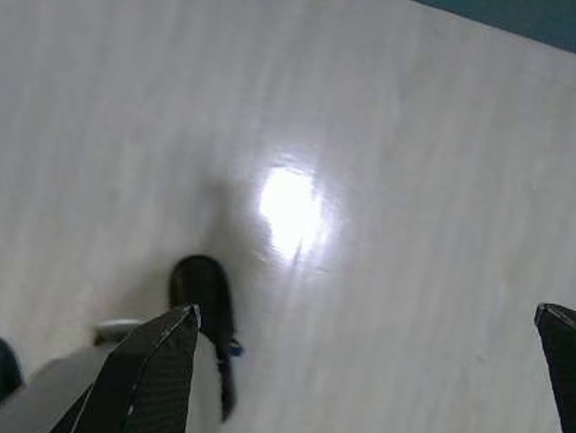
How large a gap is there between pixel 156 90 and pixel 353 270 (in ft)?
0.979

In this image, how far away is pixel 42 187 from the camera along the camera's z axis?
63.4 cm

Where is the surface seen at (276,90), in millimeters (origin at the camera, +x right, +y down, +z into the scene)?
(-13, -139, 647)

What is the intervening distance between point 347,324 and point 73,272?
31.5 centimetres

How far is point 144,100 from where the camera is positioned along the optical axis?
2.094 feet

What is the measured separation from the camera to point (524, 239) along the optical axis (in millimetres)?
669

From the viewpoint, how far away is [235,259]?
65.5 cm

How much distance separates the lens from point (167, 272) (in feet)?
2.134

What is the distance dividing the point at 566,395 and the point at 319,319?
0.575 meters

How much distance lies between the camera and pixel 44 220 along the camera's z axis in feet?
2.084

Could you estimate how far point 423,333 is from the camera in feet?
2.204

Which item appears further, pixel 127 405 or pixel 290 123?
pixel 290 123

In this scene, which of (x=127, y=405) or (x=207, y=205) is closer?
(x=127, y=405)

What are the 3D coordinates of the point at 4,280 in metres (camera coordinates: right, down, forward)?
(-0.309, 0.071, 0.635)

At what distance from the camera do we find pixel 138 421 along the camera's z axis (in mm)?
80

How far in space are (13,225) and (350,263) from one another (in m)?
0.375

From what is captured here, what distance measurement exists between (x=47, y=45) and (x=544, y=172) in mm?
578

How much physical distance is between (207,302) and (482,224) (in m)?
0.333

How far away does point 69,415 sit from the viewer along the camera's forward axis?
78 millimetres

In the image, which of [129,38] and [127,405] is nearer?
[127,405]

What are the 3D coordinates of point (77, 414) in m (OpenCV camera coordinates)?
(-0.029, 0.027, 0.079)
